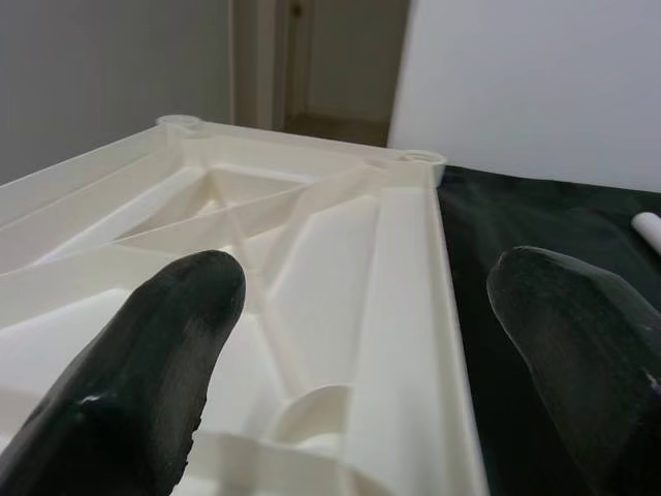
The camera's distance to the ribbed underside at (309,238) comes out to 35.2 centimetres.
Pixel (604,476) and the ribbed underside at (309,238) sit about 29.8 centimetres from each other.
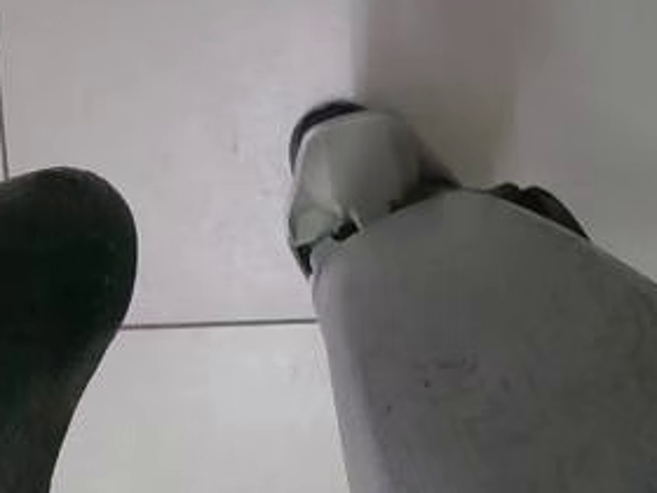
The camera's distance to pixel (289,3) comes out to 58.7 centimetres.
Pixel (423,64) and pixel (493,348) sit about 45.7 centimetres from each other.
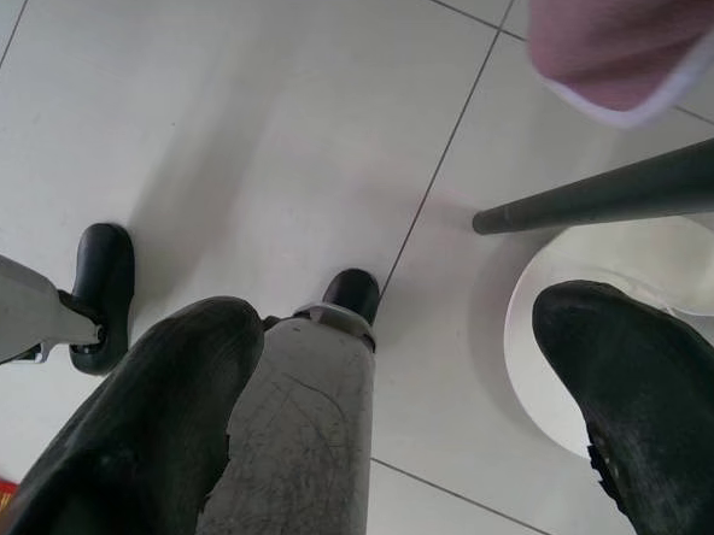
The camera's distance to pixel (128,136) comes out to 62.2 centimetres.
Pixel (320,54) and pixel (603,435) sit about 62.0 centimetres from each other.
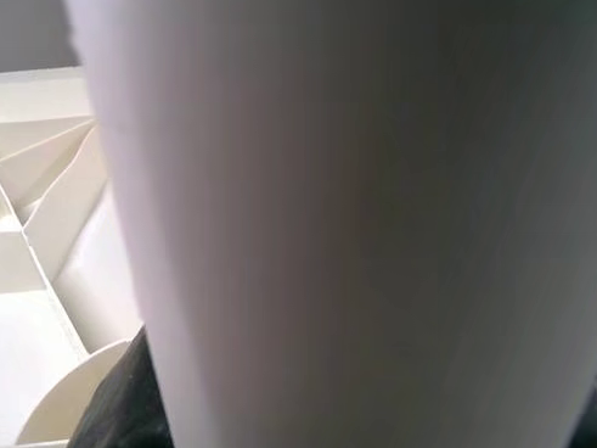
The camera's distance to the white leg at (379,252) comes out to 5.0 centimetres.
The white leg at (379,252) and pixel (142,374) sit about 3.6 centimetres from each other.
